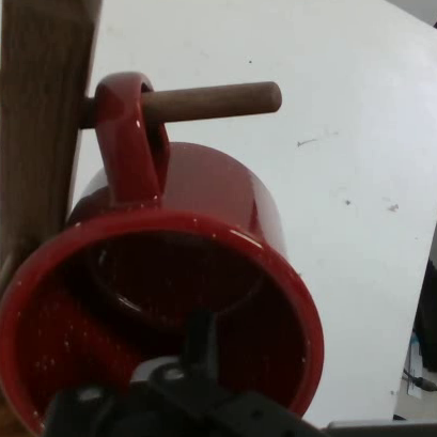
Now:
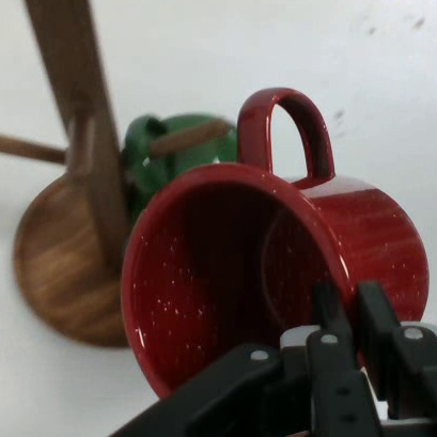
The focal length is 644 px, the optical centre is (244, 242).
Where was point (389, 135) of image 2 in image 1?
[340, 312]
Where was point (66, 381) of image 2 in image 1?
out of view
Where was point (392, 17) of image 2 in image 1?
[370, 195]
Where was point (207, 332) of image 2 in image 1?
out of view
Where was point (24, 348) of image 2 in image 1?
out of view
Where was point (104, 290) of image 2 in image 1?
out of view
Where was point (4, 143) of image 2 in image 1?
out of view
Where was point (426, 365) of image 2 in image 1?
on the gripper
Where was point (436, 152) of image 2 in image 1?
[382, 343]
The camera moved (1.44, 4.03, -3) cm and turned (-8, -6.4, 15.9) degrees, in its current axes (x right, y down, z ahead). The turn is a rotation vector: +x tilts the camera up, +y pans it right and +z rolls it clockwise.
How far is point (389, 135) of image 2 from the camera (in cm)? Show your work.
In image 1: (340, 312)
Lens distortion: small
With the camera's turn undone = (340, 312) rotated by (8, 6.4, -15.9) degrees = (417, 184)
Shift in y = 184 − 135 = 49 px
Pixels from centre = 184 − 242 = -58 px
Depth = (focal length × move down − pixels from centre × move ahead) ÷ shift = (644 × 4.03 − (-58) × (-3)) ÷ 49 = (2595.32 − 174) ÷ 49 = 2421.32 ÷ 49 = 49.4 cm
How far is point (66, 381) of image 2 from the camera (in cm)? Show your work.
In image 1: out of view, so can't triangulate
Estimated depth ≈ 39.6 cm
